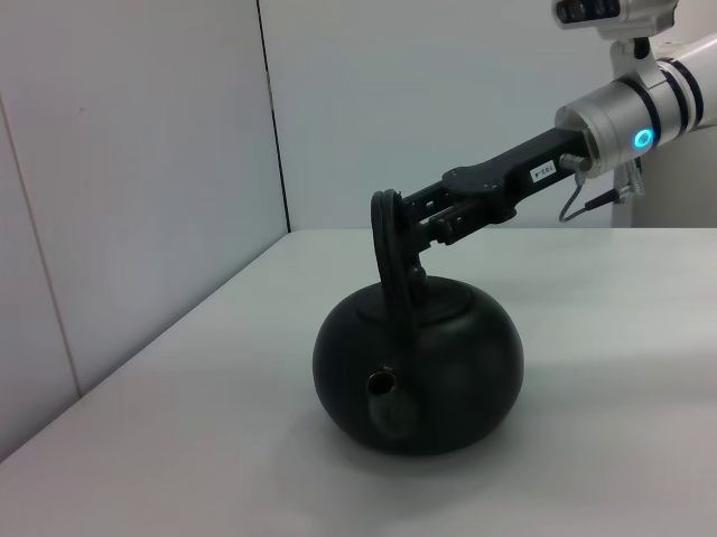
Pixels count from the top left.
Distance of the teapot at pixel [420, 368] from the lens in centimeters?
Maybe 38.1 centimetres.
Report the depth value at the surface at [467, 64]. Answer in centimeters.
About 76.9 centimetres from the camera.
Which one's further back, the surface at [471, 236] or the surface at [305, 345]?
The surface at [471, 236] sits farther back.
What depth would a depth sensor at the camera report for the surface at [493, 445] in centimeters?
Its depth is about 42.4 centimetres.
